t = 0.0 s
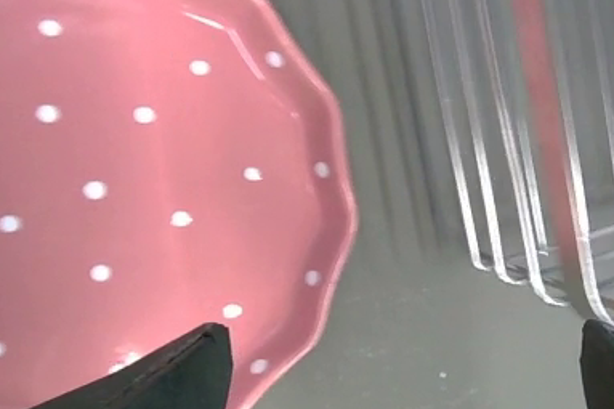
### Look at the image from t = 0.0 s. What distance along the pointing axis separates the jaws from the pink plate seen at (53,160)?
0.095 m

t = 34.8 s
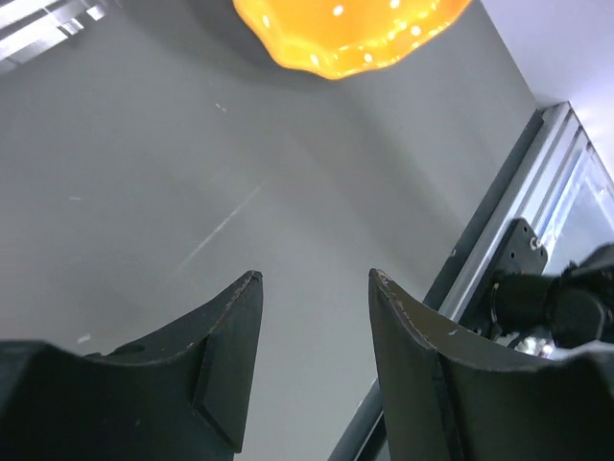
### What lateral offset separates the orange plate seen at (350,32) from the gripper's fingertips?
Right 0.025 m

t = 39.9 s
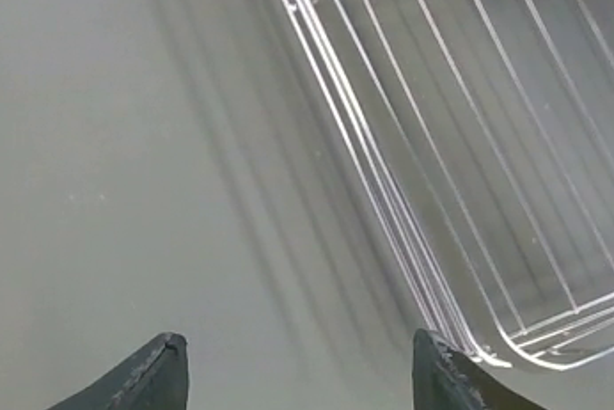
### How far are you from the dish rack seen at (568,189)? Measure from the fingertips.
0.274 m

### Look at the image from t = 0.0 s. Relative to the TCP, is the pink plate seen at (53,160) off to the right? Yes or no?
No

